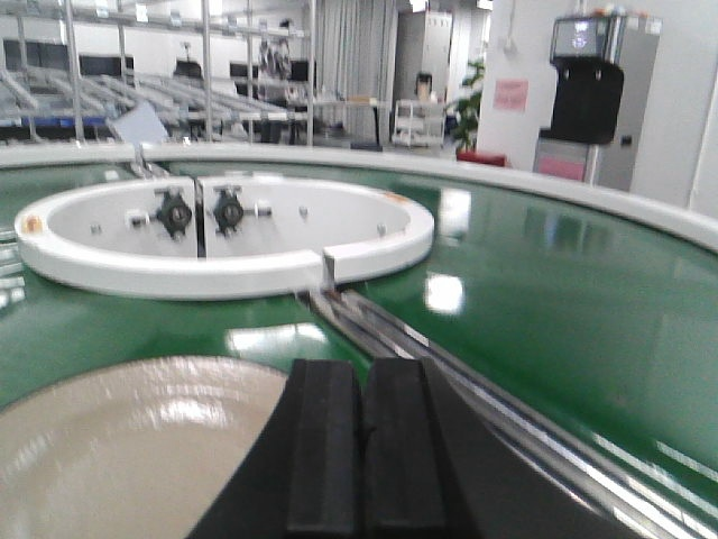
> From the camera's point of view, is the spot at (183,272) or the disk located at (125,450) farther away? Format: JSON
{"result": "spot at (183,272)"}
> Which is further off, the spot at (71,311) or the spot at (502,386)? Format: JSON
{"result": "spot at (71,311)"}
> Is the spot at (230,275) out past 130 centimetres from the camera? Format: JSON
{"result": false}
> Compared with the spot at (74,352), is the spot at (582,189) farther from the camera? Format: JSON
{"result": true}
